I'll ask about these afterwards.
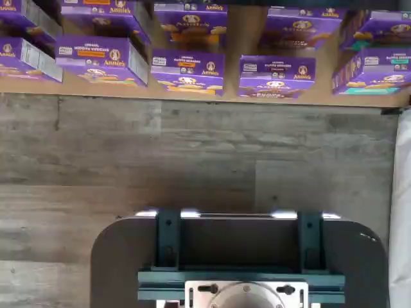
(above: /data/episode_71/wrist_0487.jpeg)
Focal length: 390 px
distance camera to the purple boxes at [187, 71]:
73.5 cm.
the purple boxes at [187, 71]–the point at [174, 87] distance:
13.6 cm.
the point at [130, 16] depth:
75.4 cm.
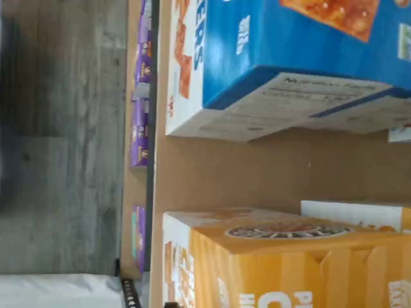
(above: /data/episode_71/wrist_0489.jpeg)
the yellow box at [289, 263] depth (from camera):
12.5 cm.
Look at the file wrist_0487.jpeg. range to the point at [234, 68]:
93.5 cm.
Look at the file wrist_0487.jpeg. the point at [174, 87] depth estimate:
86.6 cm.
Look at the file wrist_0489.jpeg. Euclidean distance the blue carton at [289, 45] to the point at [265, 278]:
7.7 cm.
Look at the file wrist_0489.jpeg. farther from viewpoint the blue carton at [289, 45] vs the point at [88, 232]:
The point at [88, 232].
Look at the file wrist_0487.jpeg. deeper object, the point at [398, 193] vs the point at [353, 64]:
The point at [398, 193].
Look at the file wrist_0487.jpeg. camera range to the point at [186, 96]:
94.2 cm.
